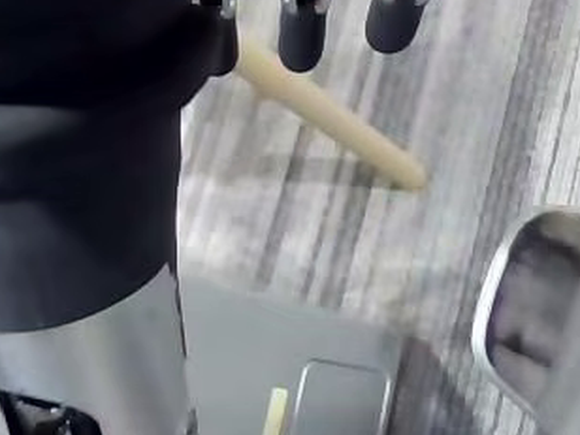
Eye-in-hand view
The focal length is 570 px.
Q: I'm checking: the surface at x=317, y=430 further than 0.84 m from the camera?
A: No
